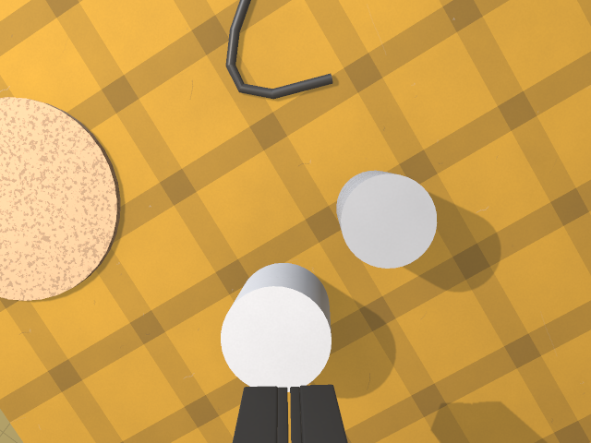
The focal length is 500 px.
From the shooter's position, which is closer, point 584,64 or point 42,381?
point 584,64

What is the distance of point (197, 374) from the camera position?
0.755 ft

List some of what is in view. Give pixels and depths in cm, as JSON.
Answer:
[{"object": "cylinder", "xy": [278, 328], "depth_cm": 18.3}, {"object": "coaster", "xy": [52, 200], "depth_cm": 21.9}]

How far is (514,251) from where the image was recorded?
216 millimetres

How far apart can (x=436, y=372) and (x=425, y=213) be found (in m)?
0.092

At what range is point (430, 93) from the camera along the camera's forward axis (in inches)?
8.24

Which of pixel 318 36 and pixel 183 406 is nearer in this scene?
pixel 318 36

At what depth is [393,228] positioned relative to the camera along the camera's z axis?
170 millimetres

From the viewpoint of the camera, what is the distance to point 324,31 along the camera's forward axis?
0.684 ft

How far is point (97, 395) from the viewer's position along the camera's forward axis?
0.768 feet

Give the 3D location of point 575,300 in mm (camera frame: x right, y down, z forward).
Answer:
(122, 34, 217)

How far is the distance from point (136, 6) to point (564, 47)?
179mm

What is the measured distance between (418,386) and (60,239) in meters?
0.174

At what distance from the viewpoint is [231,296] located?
0.738 ft

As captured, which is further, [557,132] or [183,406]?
[183,406]

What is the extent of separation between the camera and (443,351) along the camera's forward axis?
22.3 centimetres

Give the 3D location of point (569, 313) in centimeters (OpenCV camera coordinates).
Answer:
(12.0, 4.0, 21.8)

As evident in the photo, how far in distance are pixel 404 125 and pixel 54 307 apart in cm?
17.8
